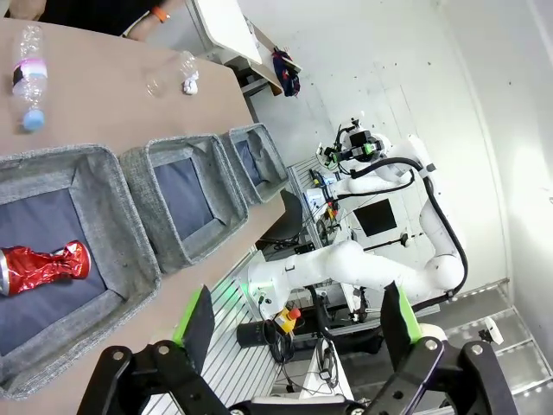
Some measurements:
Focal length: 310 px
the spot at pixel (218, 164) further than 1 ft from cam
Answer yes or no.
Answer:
Yes.
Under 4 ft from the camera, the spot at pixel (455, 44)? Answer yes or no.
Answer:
No.
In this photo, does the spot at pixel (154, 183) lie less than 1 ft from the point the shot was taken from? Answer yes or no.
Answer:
No.
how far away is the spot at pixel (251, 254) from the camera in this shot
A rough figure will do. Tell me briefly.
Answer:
Close to 4 ft.
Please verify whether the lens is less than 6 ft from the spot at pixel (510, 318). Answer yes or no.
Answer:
No.
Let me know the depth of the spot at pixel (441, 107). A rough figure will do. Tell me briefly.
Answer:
I'd estimate 10 ft.
